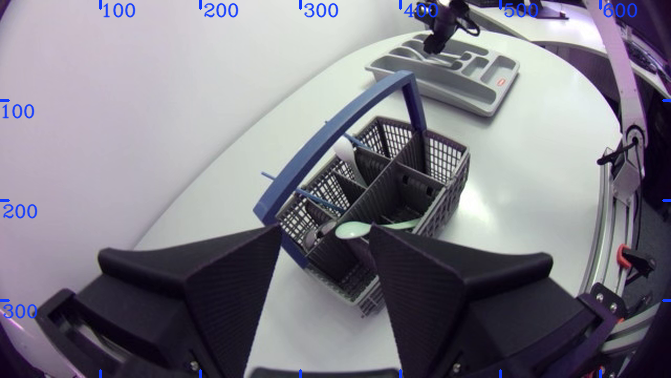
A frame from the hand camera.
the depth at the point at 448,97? About 436 mm
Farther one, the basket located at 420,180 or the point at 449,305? The basket located at 420,180
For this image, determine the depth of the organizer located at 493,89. About 399 mm
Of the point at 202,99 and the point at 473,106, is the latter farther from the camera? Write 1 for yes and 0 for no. 0
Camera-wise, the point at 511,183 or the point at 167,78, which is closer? The point at 511,183
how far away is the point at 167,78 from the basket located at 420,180 About 646 mm
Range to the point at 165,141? About 567 mm
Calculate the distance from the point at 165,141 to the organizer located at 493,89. About 844 mm
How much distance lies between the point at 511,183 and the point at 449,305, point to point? About 377 mm
